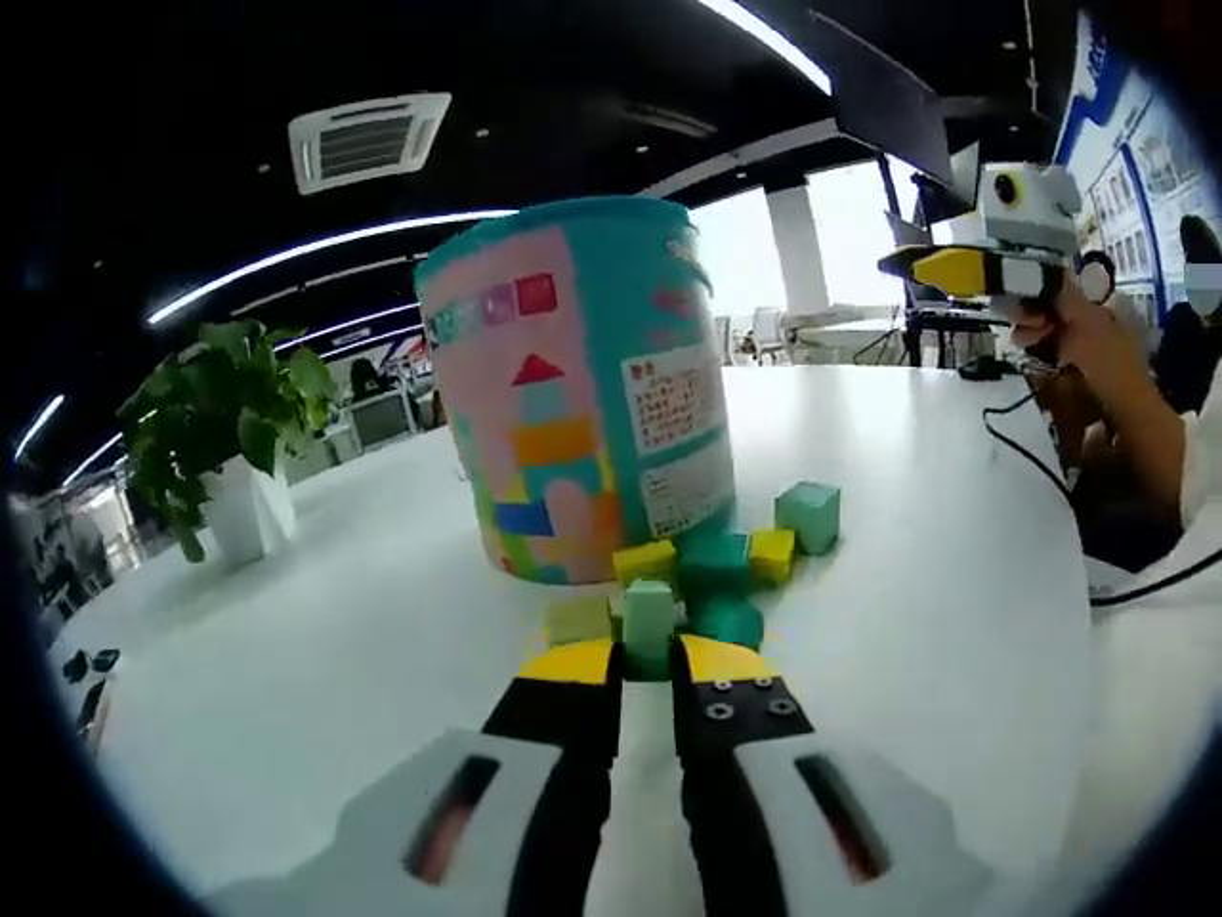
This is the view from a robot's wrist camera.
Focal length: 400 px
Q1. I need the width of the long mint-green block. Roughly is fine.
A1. Approximately 15 mm

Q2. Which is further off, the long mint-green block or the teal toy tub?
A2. The teal toy tub

